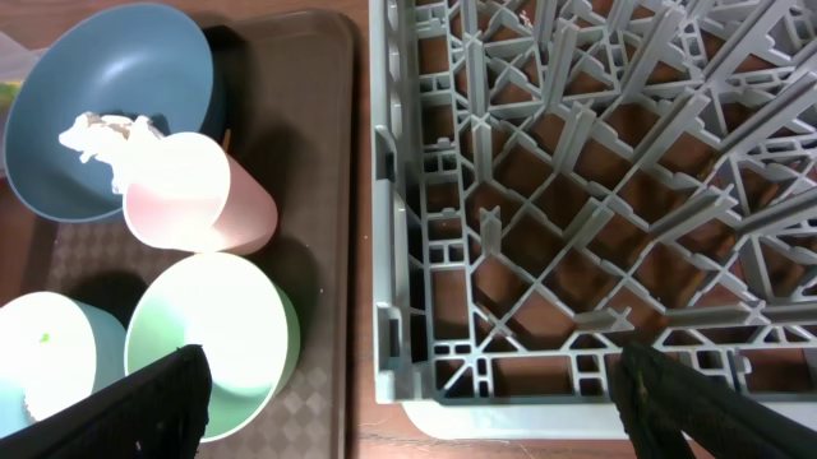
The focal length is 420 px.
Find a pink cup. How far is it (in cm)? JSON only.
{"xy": [199, 208], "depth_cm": 29.4}
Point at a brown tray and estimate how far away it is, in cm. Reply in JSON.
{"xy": [282, 55], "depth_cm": 37.4}
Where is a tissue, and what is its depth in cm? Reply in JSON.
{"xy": [115, 139], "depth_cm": 35.7}
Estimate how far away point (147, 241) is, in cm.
25.2
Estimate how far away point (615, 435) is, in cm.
22.7
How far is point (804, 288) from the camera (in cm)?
23.6
